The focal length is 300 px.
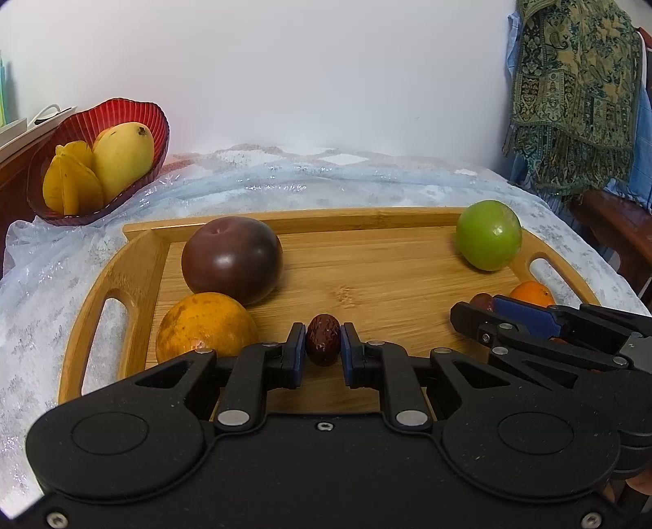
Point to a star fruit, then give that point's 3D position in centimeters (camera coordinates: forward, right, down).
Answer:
(71, 183), at (22.5, -25.9, -7.5)

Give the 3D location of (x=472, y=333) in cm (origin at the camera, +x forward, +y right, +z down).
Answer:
(16.0, 8.8, 4.6)

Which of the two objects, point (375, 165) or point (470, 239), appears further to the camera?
point (375, 165)

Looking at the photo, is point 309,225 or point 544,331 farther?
point 309,225

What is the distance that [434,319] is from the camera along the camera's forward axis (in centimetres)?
19.5

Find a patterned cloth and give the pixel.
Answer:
(578,93)

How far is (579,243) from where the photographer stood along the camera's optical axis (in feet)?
1.134

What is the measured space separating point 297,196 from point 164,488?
31.4 centimetres

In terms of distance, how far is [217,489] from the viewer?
3.8 centimetres

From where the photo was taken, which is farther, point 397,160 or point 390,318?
point 397,160

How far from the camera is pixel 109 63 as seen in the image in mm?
371

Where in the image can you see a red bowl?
(134, 117)

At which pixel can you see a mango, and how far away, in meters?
(124,156), 0.261 meters

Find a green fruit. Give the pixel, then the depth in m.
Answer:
(488, 234), 0.211 m

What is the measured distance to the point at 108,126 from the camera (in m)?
0.335

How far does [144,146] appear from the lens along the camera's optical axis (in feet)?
0.905

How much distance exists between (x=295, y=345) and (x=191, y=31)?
554 millimetres

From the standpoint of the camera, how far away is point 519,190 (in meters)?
0.459

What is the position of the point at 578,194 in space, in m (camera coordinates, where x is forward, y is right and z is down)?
(0.508, 0.586, -0.142)

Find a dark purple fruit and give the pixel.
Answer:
(232, 260)

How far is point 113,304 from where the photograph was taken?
0.172m

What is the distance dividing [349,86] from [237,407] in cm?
57.6

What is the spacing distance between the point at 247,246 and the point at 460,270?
0.172 metres
